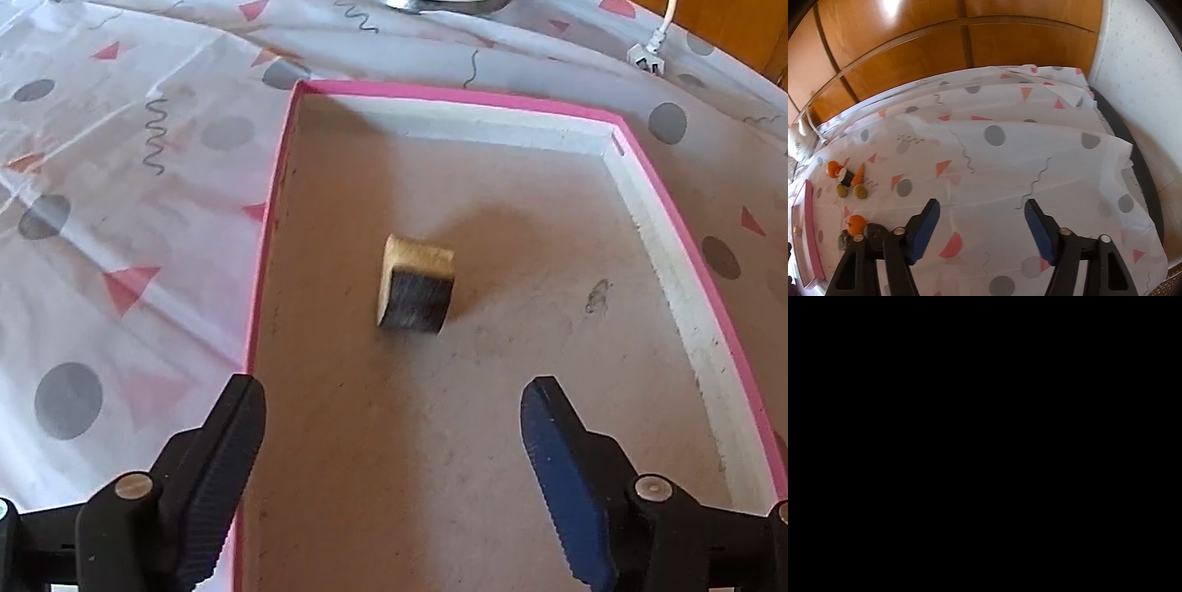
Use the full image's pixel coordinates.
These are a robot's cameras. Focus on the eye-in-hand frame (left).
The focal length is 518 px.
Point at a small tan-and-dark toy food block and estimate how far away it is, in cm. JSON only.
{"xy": [415, 285], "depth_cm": 18.0}
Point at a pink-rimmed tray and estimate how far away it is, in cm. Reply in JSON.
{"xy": [464, 95], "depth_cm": 27.5}
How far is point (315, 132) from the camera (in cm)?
26.6
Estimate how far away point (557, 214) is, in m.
0.256
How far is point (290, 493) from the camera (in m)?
0.152
